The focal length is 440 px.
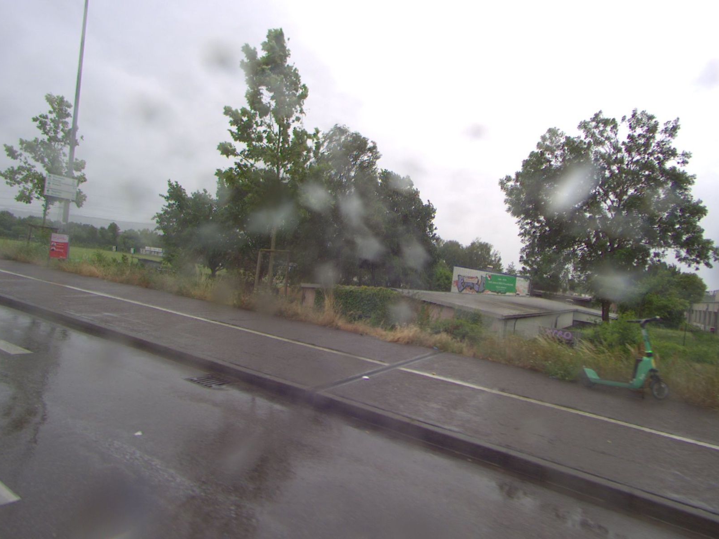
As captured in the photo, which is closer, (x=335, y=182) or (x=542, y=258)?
(x=542, y=258)

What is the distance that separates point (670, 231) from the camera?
27.5m

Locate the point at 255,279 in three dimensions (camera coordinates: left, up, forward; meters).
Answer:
(3.09, -0.28, 13.33)

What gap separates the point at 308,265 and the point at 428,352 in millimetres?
34791

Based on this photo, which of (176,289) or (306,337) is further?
(176,289)

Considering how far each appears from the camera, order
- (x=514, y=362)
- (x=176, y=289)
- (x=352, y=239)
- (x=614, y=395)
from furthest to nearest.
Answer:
(x=352, y=239), (x=176, y=289), (x=514, y=362), (x=614, y=395)

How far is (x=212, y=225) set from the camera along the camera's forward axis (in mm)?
48904

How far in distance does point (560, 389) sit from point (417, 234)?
56.7 m

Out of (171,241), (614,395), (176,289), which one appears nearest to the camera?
(614,395)

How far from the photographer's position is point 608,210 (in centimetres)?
3361

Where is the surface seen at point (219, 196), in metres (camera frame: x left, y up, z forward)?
(16.96, 8.49, 55.08)

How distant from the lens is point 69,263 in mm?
16299

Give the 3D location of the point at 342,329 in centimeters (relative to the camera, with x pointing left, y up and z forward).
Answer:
(38, -129, 1002)

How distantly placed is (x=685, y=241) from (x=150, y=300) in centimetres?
3348

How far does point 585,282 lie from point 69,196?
1244 inches

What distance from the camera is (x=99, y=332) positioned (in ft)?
24.9

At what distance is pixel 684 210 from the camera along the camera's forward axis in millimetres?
26498

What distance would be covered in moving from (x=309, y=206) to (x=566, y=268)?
21.1 m

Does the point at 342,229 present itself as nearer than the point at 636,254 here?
No

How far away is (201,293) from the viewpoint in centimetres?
1264

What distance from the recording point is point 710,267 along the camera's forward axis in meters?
29.4

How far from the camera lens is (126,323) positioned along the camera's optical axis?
8156 mm

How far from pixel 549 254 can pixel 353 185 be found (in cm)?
1877
